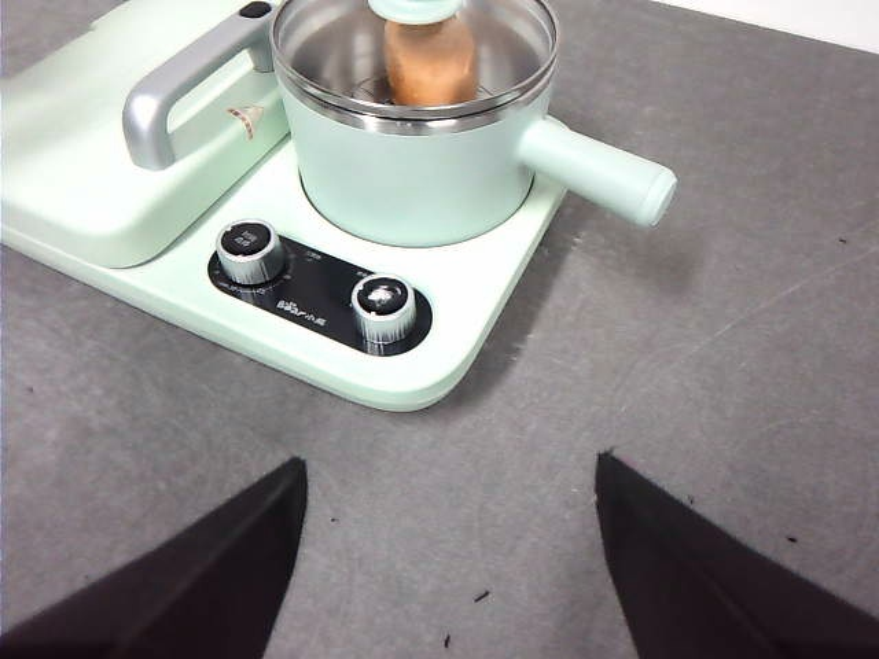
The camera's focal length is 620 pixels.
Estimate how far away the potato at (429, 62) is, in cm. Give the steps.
True size ≈ 4.9 cm
Edge pixels: (388, 65), (476, 59)
Size in the image = sqrt((476 - 388)^2 + (65 - 59)^2) = 88 px
Depth = focal length * true size / size in the image = 620 * 4.9 / 88 = 34.5 cm
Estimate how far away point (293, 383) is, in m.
0.372
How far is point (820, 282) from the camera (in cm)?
43.1
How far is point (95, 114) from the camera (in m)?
0.377
